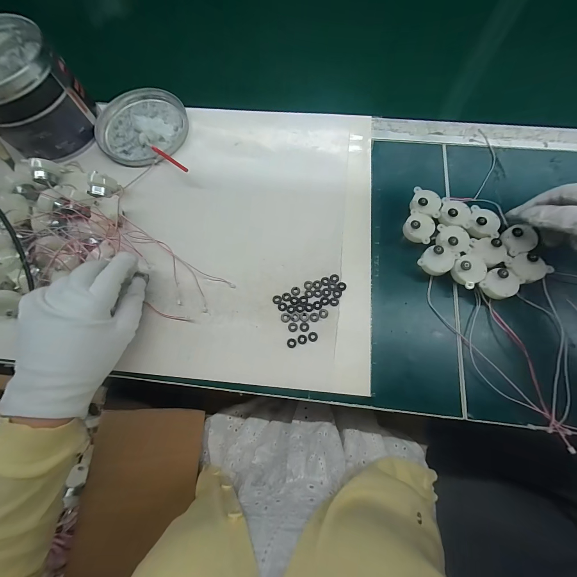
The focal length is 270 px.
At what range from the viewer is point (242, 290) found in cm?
32.0

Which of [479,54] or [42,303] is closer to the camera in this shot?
[42,303]

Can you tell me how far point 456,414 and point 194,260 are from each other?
0.335 metres

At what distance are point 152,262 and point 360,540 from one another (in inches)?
13.23

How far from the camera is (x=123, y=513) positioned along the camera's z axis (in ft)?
1.058

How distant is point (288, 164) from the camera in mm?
371

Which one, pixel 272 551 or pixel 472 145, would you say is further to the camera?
pixel 472 145

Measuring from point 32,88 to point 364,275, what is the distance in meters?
0.451

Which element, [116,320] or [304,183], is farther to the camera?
[304,183]

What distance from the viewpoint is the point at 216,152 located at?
0.381m

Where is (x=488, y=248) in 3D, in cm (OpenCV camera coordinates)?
(21.9, -4.4, 29.5)

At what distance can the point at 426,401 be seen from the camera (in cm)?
27.7

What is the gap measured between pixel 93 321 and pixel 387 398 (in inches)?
11.50

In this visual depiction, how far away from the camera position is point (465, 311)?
0.997 ft

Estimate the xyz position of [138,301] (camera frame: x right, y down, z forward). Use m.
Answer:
(-0.162, 0.014, 0.290)

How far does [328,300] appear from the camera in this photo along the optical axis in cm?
31.0

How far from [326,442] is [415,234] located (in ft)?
0.908

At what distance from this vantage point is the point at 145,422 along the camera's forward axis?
350 millimetres

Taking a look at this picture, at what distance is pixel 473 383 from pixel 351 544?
18.8 cm

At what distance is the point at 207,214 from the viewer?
1.157 feet

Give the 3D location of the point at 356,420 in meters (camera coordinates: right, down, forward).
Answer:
(0.103, 0.199, 0.405)

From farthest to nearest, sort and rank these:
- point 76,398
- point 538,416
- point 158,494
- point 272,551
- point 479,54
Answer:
1. point 479,54
2. point 158,494
3. point 538,416
4. point 76,398
5. point 272,551

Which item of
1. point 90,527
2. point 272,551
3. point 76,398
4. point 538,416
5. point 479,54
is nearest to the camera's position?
point 272,551
